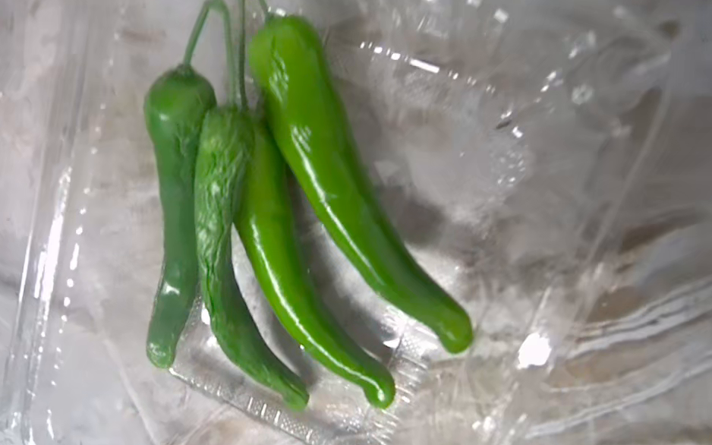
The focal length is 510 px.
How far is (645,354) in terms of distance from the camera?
0.167 metres

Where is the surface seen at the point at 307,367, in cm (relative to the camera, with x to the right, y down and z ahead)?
(-1.9, 5.1, 18.9)

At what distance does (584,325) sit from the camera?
0.556 feet

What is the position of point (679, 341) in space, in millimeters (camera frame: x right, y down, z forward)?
(97, 34, 165)

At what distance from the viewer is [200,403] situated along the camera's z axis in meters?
0.201

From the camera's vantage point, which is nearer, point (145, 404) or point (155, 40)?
point (155, 40)

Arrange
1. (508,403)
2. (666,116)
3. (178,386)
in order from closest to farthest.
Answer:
(666,116) → (508,403) → (178,386)

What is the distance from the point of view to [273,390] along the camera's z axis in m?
0.194

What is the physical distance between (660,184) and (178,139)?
13.8 centimetres

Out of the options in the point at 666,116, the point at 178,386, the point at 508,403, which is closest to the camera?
the point at 666,116

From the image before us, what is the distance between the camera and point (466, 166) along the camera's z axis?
16.8cm

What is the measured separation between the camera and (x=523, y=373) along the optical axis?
0.175 meters

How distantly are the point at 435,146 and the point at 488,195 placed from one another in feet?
0.072

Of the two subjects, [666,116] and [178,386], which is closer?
[666,116]

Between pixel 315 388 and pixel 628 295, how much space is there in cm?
10.8

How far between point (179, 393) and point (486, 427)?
0.121 meters

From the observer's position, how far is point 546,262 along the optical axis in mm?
168

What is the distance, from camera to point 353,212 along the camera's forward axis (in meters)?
0.150

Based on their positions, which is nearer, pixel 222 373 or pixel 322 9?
pixel 322 9

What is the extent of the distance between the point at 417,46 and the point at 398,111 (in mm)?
18

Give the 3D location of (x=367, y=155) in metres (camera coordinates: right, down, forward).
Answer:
(0.003, -0.020, 0.173)

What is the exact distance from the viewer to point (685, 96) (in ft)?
0.509

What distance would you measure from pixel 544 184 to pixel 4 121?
20.5 cm
